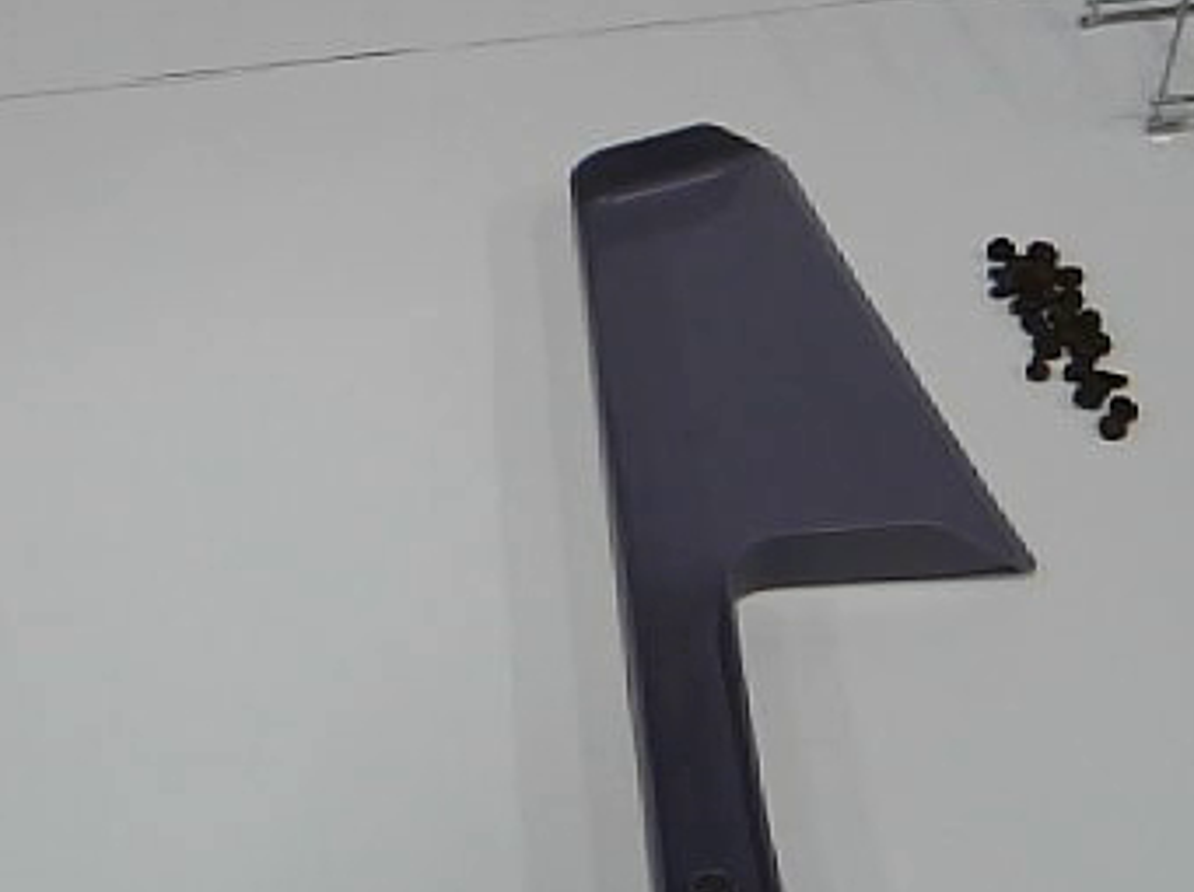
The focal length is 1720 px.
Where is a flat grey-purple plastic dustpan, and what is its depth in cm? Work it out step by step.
Position in the image: (779, 407)
Edge pixels: (620, 586), (1020, 539)
Apparent size = √((1020 − 620)² + (586 − 539)²) = 403 px
Actual size ≈ 10.8 cm
Distance from the camera = focal length × actual size / apparent size = 1720 × 10.8 / 403 = 46.1 cm
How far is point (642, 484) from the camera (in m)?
0.485
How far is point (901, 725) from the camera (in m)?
0.429
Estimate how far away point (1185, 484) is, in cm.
47.5
